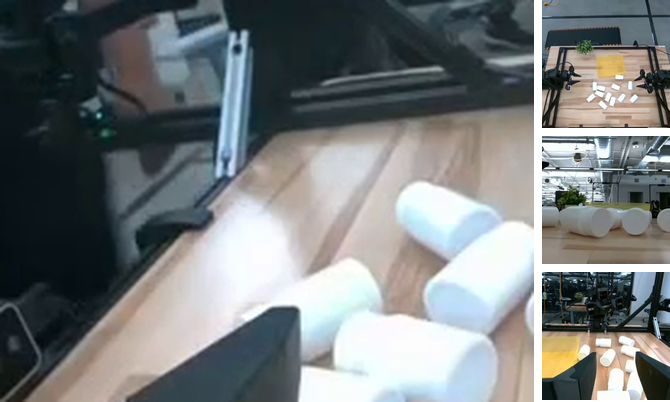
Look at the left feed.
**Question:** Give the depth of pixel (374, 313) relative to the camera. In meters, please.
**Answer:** 0.388 meters

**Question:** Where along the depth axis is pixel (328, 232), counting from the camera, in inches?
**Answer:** 22.1 inches

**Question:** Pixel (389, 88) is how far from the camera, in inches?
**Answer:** 31.1 inches

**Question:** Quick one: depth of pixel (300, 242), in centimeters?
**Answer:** 55.6 centimeters

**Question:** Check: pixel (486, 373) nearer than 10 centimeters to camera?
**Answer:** no

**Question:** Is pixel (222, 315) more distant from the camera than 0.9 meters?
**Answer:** no

